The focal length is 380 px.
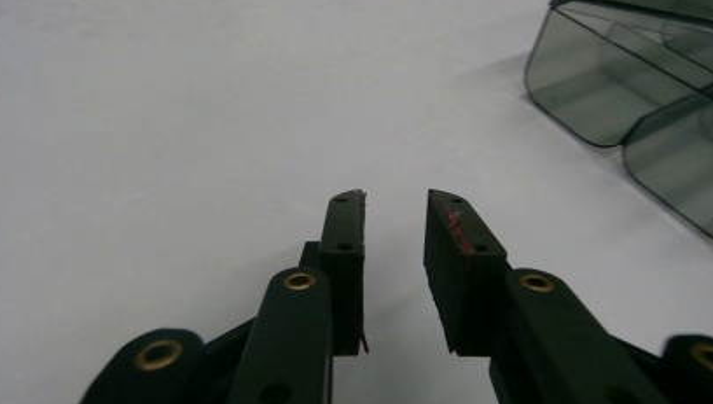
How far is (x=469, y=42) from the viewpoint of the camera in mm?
232

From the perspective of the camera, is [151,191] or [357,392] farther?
[151,191]

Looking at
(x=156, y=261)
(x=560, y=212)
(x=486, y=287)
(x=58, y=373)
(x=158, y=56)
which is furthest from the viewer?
(x=158, y=56)

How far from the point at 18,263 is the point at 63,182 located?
3.7cm

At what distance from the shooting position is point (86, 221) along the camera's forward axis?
5.65 inches

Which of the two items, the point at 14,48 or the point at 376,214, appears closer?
the point at 376,214

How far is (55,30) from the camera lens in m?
0.219

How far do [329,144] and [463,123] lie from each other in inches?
2.67

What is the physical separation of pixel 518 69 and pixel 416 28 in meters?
0.068

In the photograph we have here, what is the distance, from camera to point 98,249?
0.136 meters

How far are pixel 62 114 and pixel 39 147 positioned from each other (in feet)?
0.072

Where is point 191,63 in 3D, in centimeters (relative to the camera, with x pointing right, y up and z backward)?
(-9.0, 7.5, -20.6)

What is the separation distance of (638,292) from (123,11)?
1.008 ft

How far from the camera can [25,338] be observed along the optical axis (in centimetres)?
11.7

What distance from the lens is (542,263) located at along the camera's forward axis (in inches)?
5.54

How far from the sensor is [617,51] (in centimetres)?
15.0

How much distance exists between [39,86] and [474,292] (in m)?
0.228

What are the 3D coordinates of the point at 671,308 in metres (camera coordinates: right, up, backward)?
(0.111, -0.037, -0.131)

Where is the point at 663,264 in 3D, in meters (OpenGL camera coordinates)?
(0.116, -0.024, -0.142)

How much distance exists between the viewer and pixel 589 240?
14.8 cm

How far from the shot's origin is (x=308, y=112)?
186mm

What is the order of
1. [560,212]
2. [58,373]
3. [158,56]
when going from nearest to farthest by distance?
[58,373]
[560,212]
[158,56]

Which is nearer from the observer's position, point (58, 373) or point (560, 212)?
point (58, 373)
